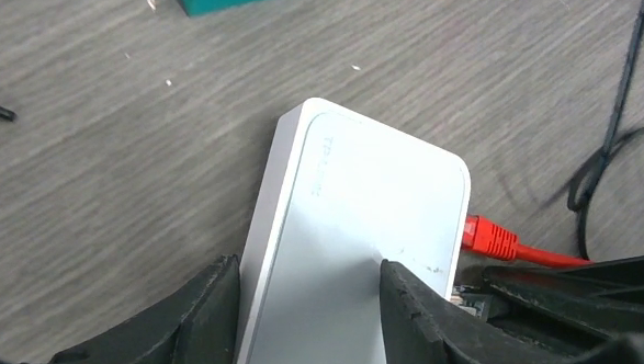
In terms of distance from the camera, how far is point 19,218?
0.467ft

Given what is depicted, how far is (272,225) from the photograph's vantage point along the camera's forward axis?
0.437ft

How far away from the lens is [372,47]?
7.39 inches

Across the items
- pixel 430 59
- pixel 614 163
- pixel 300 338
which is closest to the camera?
pixel 300 338

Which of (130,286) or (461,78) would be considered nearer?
(130,286)

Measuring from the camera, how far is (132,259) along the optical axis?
0.498ft

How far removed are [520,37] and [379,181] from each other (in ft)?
0.370

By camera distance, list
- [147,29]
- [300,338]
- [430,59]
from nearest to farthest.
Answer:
[300,338] < [147,29] < [430,59]

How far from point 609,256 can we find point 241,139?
0.177 metres

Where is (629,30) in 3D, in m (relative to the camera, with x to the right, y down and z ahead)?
(0.150, -0.074, 0.235)

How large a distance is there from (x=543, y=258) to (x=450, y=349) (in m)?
0.128

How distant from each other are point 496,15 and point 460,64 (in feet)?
0.098

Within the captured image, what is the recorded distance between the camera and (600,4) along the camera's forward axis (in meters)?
0.230

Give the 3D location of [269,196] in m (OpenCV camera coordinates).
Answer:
(-0.016, 0.005, 0.144)

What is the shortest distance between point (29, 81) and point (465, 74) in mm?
160

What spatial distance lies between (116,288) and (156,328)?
7.3 centimetres

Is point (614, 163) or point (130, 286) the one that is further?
point (614, 163)

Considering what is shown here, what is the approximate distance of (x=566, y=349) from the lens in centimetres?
15.6

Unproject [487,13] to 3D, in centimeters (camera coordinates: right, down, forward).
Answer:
(7.1, -7.2, 20.7)

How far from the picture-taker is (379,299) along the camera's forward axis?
0.143 m

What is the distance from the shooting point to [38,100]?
14.8 cm

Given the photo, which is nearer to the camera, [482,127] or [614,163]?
[482,127]

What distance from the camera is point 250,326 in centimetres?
12.9
